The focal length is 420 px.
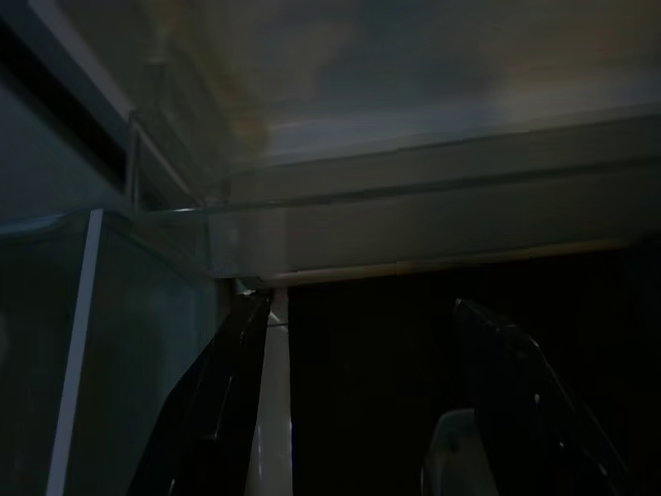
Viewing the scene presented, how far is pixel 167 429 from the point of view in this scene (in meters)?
0.068

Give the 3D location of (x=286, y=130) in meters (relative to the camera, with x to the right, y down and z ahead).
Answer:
(-0.035, -0.088, 0.320)

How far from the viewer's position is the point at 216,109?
0.297 metres

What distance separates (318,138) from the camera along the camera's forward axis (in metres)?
0.318

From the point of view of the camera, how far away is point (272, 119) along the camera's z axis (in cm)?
31.6

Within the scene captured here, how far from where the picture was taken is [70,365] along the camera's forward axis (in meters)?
0.285

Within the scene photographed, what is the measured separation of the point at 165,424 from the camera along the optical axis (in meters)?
0.069

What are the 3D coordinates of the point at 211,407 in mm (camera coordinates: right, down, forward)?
(-20, 27, 70)

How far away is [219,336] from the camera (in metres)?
0.086

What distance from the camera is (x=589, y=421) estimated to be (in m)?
0.068

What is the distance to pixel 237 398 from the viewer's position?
78 mm

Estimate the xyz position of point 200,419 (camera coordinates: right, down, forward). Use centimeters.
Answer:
(-2.2, 2.8, 6.9)
